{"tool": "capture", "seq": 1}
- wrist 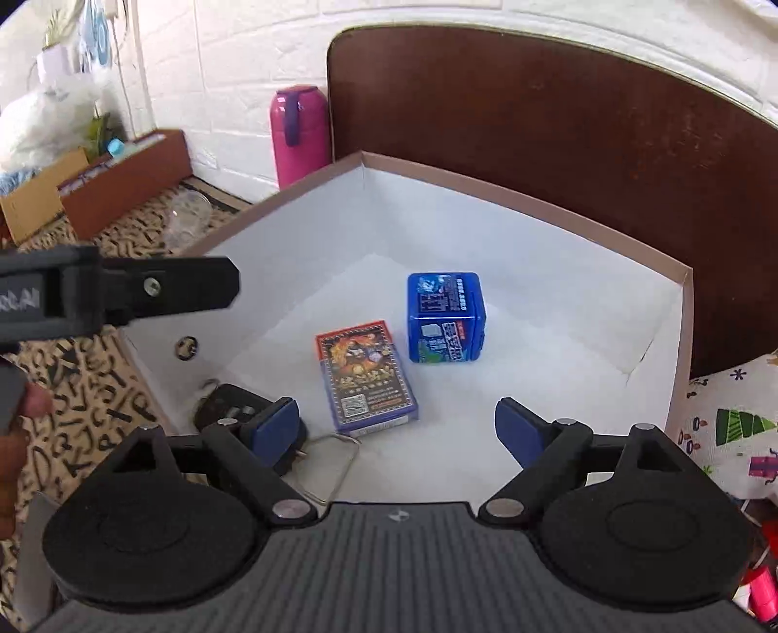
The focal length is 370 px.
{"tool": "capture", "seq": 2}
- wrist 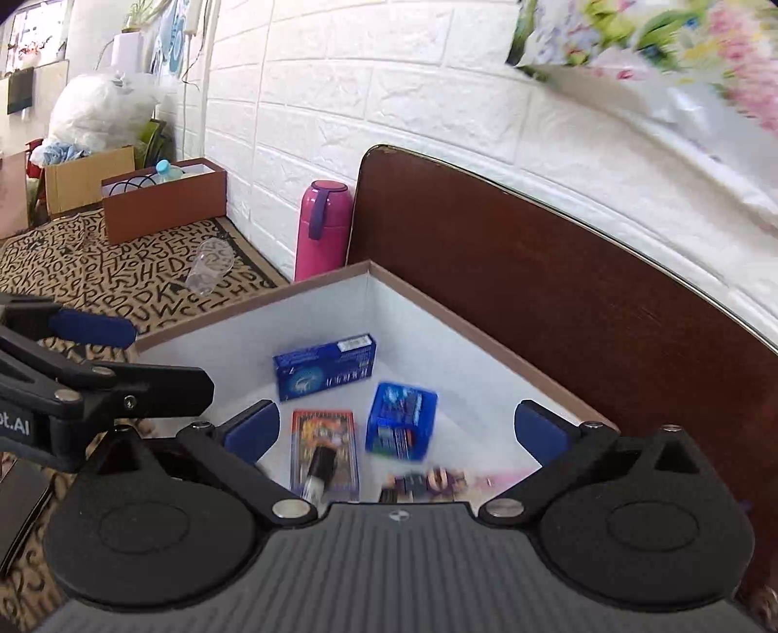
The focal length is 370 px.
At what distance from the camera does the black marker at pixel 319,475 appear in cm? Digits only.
27.2
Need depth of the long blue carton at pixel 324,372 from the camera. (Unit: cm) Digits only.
36.8
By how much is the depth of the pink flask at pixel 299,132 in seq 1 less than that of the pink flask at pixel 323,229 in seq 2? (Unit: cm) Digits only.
8.3
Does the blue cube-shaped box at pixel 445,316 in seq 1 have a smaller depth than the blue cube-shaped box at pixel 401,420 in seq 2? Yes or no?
yes
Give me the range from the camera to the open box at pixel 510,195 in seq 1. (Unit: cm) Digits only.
25.5
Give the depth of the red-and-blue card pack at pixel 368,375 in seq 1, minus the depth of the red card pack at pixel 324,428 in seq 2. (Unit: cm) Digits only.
-6.1
